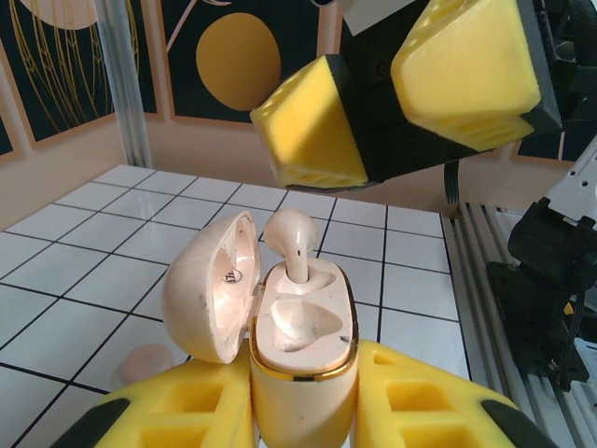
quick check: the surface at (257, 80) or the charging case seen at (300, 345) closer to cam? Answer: the charging case seen at (300, 345)
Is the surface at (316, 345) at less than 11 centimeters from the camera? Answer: yes
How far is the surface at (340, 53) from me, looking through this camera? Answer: approximately 17.3 centimeters
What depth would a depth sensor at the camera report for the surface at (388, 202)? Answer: approximately 78.7 centimeters
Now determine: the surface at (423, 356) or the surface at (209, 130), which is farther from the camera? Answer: the surface at (209, 130)
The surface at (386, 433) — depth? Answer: approximately 5.8 centimeters
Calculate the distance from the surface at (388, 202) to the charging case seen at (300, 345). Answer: approximately 73.8 centimeters
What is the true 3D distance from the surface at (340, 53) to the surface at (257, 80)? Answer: approximately 60.7 centimeters
